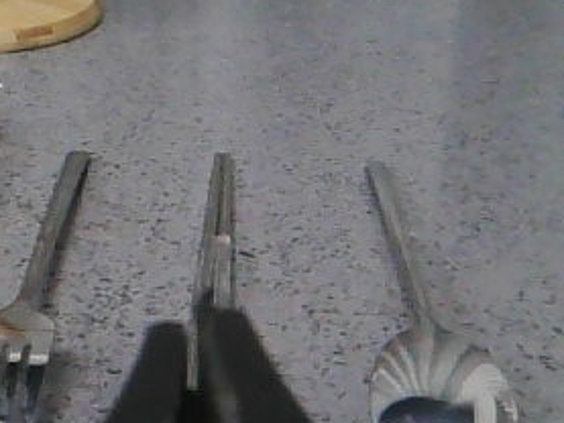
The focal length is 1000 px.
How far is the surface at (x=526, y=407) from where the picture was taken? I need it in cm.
Approximately 28.5 cm.

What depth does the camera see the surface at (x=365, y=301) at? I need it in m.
Approximately 0.325 m.

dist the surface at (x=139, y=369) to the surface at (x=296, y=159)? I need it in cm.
Approximately 32.0 cm.

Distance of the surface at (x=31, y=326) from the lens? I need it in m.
Approximately 0.271 m.

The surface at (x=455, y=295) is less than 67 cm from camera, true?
Yes.

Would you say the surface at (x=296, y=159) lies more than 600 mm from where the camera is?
No.

